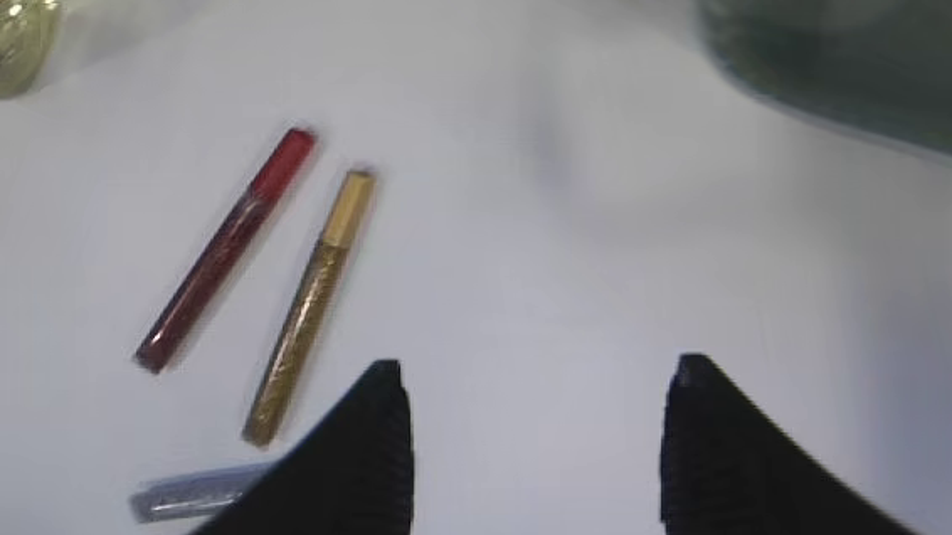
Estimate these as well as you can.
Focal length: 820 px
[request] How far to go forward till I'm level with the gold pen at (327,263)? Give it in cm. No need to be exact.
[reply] 22
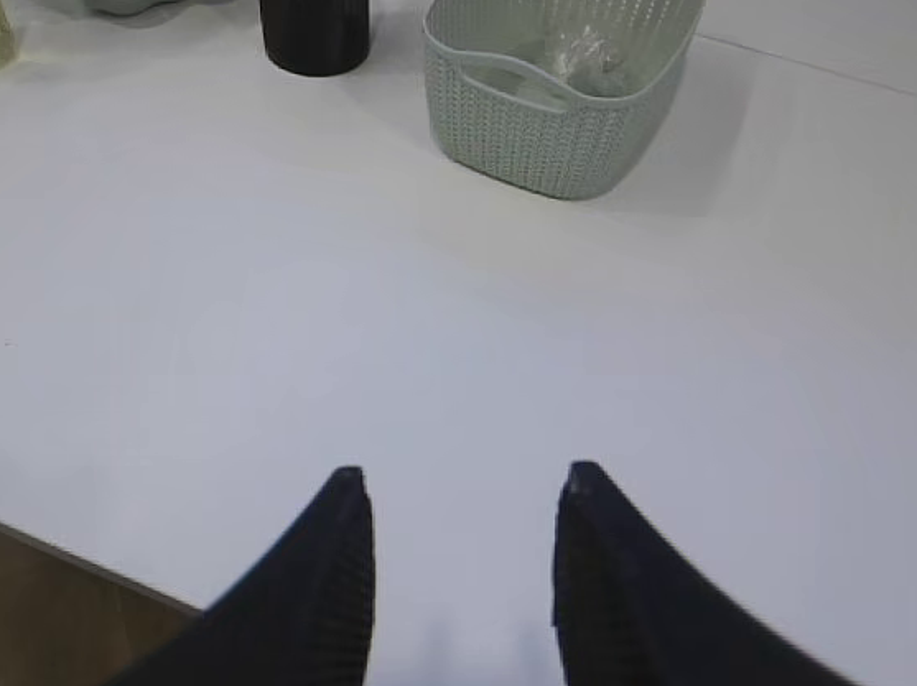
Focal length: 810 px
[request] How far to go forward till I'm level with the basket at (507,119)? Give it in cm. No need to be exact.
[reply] 39
